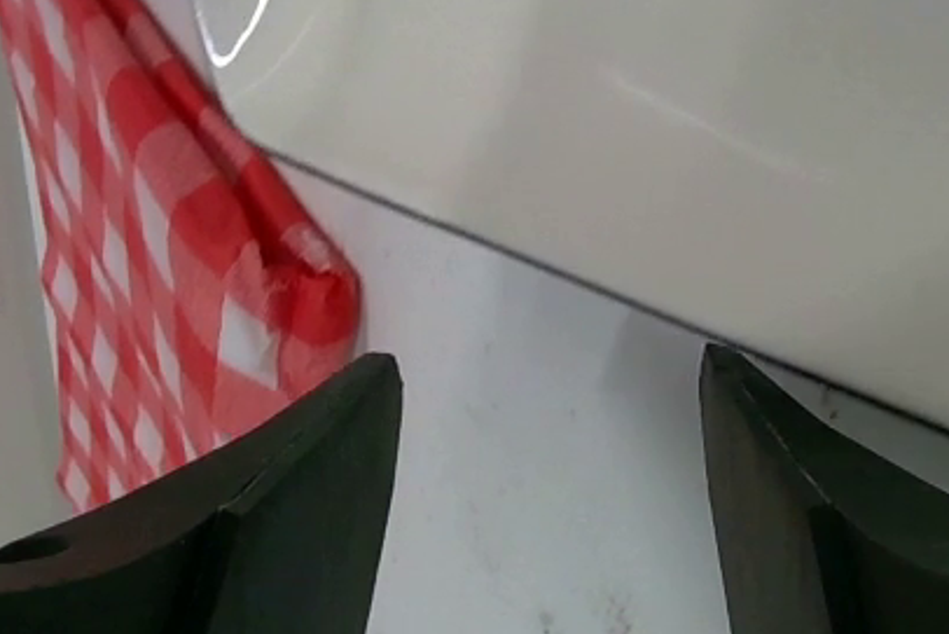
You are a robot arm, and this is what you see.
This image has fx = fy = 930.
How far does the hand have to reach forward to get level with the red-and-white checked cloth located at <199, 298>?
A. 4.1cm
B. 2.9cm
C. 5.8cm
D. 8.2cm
D
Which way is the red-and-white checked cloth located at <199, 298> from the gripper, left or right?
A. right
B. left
B
